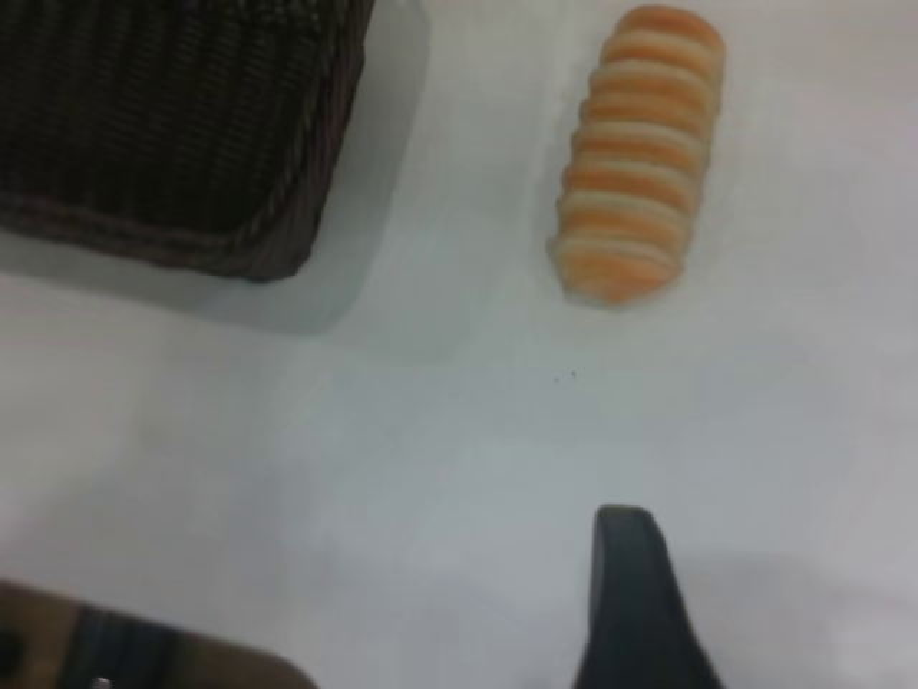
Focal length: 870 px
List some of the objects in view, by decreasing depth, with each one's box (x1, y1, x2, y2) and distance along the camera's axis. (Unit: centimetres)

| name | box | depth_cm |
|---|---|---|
| dark brown wicker basket | [0, 0, 373, 280] | 45.1 |
| bread loaf | [552, 6, 726, 304] | 39.2 |

